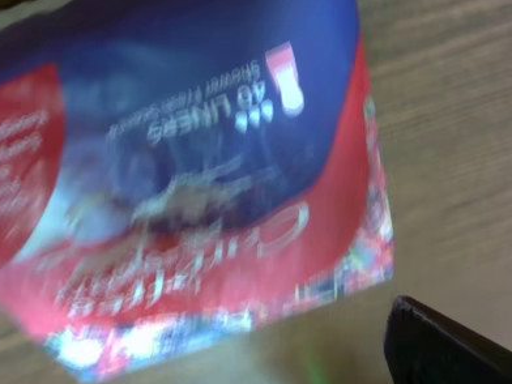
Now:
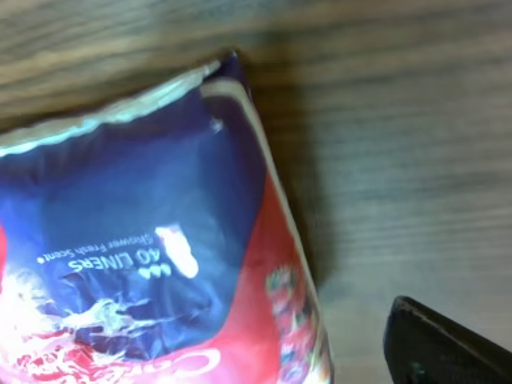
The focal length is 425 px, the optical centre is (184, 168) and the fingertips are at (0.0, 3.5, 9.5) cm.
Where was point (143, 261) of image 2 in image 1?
[243, 102]
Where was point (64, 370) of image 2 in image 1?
[135, 280]
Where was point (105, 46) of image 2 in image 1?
out of view
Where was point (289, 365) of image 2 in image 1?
[371, 209]
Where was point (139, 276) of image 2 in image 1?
[235, 126]
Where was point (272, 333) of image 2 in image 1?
[364, 171]
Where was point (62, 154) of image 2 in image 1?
out of view
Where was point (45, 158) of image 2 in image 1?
[93, 5]
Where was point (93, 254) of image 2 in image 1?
[183, 105]
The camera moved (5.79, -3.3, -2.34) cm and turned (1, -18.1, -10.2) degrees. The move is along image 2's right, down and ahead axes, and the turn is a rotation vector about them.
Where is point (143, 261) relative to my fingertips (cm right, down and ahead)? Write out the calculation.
Match in image 1: (243, 102)
Lens distortion: small
Corrected for the turn = (243, 102) rotated by (-1, 18.1, 10.2) degrees = (402, 129)
Shift in x = 402 - 143 = 259 px
Pixels from centre = 402 - 184 = 218 px
Depth = (focal length * move right - pixels from centre * move ahead) / shift = (425 * 5.79 - 218 * (-2.34)) / 259 = (2460.75 - (-510.12)) / 259 = 2970.87 / 259 = 11.5 cm
Right of the camera = (x - centre x) * depth / focal length = (143 - 184) * 11.5 / 425 = -1.1 cm
Down from the camera = (y - centre y) * depth / focal length = (261 - 168) * 11.5 / 425 = 2.5 cm
From the fingertips = (right, down, depth) - fingertips = (-1.1, 2.5, 11.5) - (0.0, 3.5, 9.5) = (-1.1, -1.0, 2.0) cm
Would the fingertips close on that exact spot? no
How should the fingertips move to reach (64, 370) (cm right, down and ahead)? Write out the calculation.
Match in image 1: (135, 280)
Lens distortion: small
Corrected for the turn = (135, 280) rotated by (-1, 18.1, 10.2) degrees = (250, 290)
Shift in x = 250 - 64 = 186 px
Pixels from centre = 250 - 184 = 66 px
Depth = (focal length * move right - pixels from centre * move ahead) / shift = (425 * 5.79 - 66 * (-2.34)) / 186 = (2460.75 - (-154.44)) / 186 = 2615.19 / 186 = 14.1 cm
Right of the camera = (x - centre x) * depth / focal length = (64 - 184) * 14.1 / 425 = -4.0 cm
Down from the camera = (y - centre y) * depth / focal length = (370 - 168) * 14.1 / 425 = 6.7 cm
From the fingertips = (right, down, depth) - fingertips = (-4.0, 6.7, 14.1) - (0.0, 3.5, 9.5) = (-4.0, 3.2, 4.6) cm
Would the fingertips close on that exact spot? no
